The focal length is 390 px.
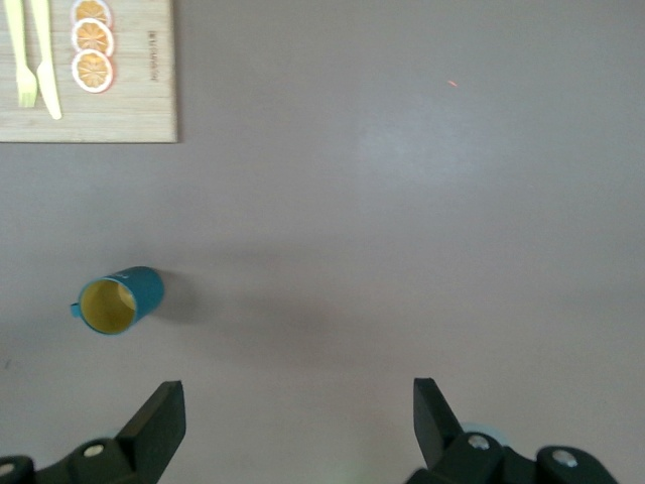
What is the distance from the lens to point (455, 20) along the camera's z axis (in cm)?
55.1

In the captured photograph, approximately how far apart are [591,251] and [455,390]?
12.05 inches

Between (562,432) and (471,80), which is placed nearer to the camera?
(471,80)

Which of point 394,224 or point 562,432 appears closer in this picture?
point 394,224

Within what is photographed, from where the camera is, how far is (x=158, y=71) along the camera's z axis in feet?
1.813

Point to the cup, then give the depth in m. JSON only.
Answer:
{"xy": [117, 299], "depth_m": 0.589}

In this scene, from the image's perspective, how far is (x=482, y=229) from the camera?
0.597 m

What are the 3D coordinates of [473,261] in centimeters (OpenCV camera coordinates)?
(23.0, 2.8, 60.4)

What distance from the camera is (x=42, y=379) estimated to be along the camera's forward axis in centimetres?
64.2

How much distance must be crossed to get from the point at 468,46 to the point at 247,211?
0.402 m

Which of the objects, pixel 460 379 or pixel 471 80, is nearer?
pixel 471 80

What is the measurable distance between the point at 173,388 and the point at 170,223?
49.3 centimetres

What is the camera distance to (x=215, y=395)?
64.2cm

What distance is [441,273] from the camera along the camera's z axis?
60.8 cm

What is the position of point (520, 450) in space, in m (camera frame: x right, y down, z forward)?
(0.330, 0.349, 0.652)

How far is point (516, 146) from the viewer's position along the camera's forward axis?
577mm

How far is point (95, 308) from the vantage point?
54.9 centimetres

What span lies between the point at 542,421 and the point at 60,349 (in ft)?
2.644
